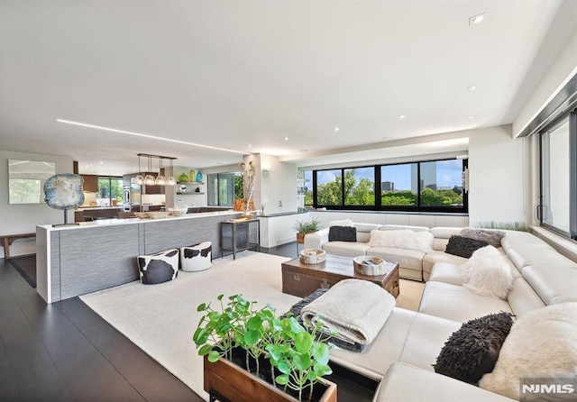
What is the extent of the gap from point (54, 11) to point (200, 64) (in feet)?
2.97

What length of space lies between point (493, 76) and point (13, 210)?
9157 mm

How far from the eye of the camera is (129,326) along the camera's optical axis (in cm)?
247

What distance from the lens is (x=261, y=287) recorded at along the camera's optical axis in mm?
3492

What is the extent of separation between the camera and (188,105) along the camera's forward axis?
9.83 ft

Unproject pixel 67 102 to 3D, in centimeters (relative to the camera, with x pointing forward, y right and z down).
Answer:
(279, -256, -114)

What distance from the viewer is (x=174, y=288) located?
3.48 metres

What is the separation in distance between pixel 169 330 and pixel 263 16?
9.18 ft

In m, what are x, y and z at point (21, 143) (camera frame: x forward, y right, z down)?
(4.85, -5.37, -1.15)

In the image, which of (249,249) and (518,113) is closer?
(518,113)

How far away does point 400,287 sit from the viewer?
3.46 metres

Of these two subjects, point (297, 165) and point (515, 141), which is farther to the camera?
point (297, 165)

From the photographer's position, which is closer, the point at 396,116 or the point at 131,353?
the point at 131,353

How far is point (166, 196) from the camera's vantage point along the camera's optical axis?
8.39 m

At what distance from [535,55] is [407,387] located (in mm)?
2780

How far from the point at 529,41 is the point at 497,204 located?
325 centimetres

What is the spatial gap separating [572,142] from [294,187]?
5841mm

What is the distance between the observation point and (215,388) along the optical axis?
1.18 meters

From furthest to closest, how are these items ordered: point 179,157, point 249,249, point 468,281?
point 179,157
point 249,249
point 468,281

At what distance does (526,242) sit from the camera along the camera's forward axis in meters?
2.79

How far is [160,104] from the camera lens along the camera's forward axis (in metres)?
2.93

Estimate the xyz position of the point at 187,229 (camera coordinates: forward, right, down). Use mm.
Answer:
(4645, -1935, 547)

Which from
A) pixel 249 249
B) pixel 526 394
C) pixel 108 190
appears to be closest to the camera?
pixel 526 394
